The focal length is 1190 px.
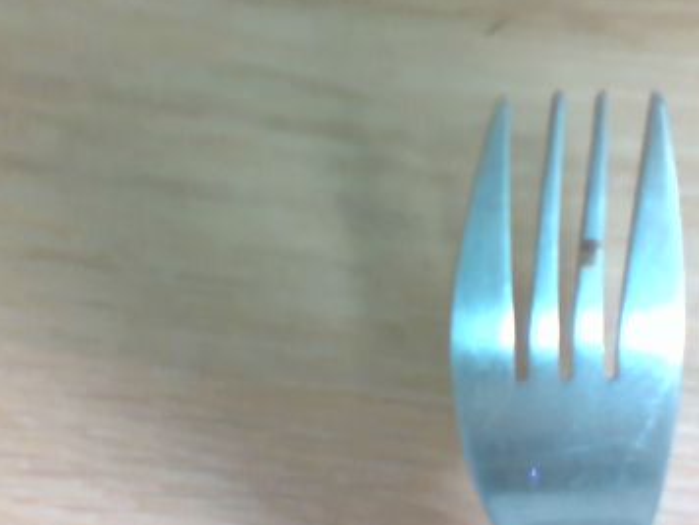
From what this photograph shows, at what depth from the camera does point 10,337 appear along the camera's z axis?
160 millimetres

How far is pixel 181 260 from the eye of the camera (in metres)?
0.160

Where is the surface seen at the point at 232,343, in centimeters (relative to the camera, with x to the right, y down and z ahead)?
(-1.6, 1.1, 16.1)

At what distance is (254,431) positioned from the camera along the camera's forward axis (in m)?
0.162

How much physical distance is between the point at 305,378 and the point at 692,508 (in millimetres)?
54

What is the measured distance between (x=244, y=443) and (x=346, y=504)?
16mm

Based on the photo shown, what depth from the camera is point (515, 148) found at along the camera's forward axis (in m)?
0.158

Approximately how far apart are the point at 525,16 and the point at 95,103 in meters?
0.058

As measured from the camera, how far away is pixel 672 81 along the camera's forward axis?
0.158 metres

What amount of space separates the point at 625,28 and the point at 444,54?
0.024m

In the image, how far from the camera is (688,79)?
15.8 cm

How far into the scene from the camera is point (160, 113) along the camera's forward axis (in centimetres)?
15.8

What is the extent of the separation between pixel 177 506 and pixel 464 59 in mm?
71

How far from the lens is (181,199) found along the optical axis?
159mm

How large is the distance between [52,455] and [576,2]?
0.304 feet

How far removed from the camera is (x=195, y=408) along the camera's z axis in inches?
6.35

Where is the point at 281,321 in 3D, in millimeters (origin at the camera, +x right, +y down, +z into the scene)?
(-9, 8, 161)

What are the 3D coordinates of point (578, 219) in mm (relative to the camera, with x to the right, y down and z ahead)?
(29, -6, 154)
